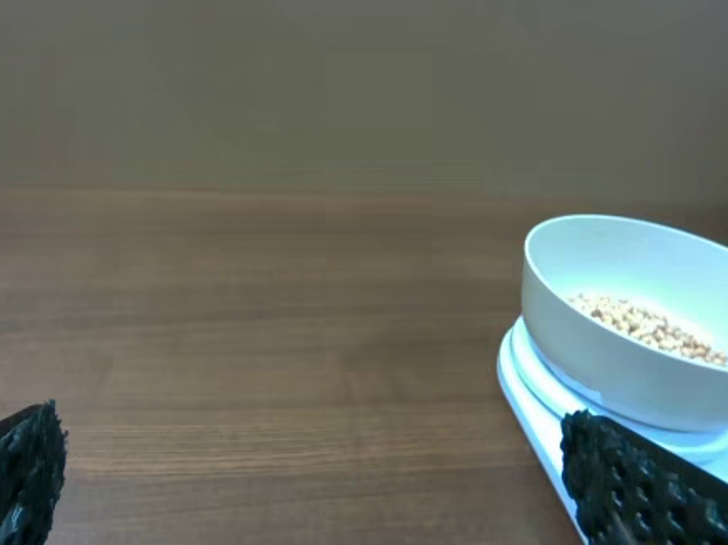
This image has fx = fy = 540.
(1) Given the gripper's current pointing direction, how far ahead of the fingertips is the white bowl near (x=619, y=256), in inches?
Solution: about 11.0 inches
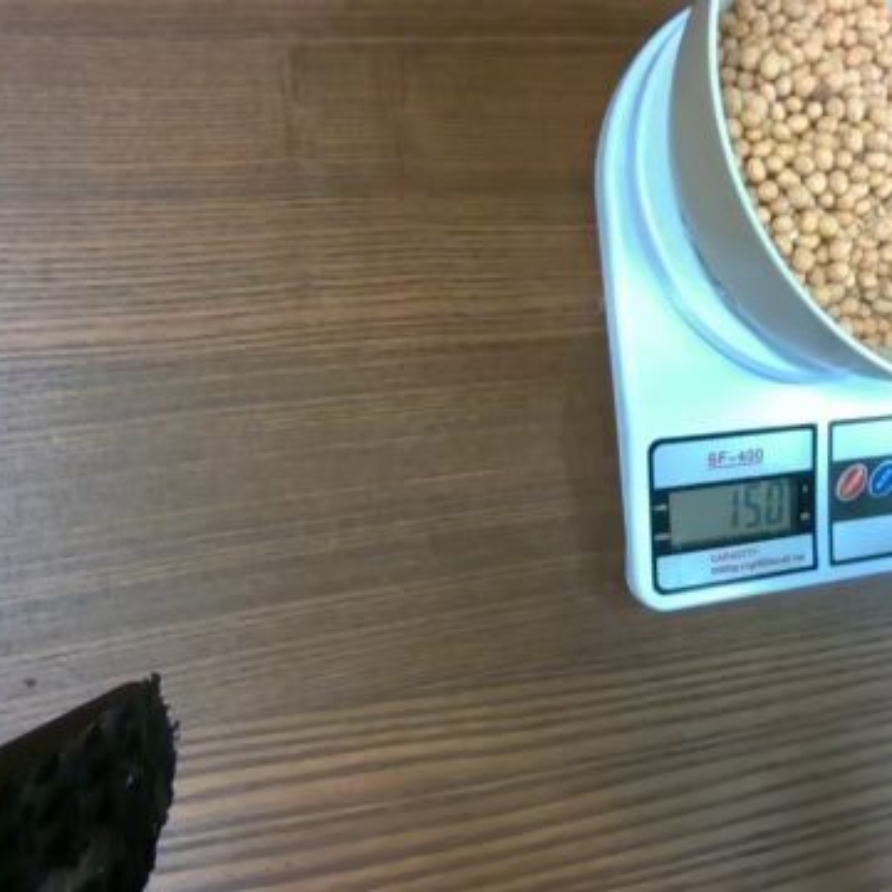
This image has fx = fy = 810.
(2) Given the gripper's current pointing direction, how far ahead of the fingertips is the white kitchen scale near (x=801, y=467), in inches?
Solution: about 7.5 inches
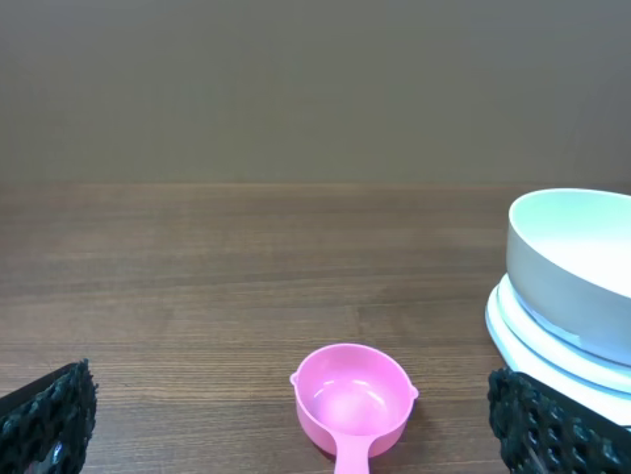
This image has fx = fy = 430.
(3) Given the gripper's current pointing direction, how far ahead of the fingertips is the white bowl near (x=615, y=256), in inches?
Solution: about 9.8 inches
